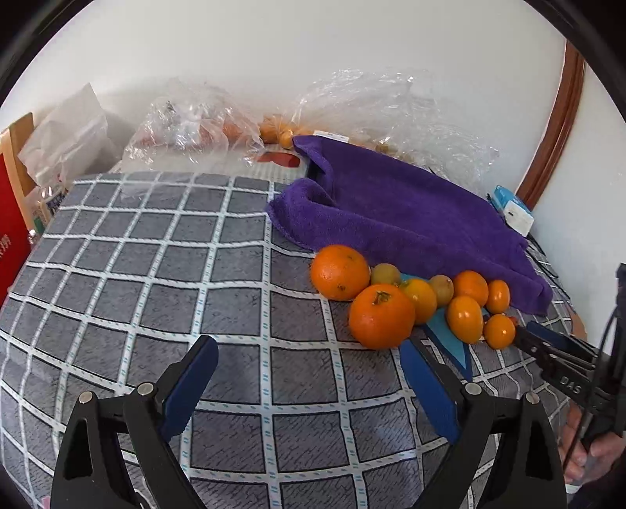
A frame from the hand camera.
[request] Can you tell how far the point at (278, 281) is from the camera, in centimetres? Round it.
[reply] 17 centimetres
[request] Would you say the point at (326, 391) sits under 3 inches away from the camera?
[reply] no
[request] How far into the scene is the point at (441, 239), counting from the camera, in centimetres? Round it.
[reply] 25 centimetres
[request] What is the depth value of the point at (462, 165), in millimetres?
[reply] 390 millimetres
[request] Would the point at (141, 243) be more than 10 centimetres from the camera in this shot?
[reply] yes
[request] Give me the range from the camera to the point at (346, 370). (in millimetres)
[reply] 132 millimetres
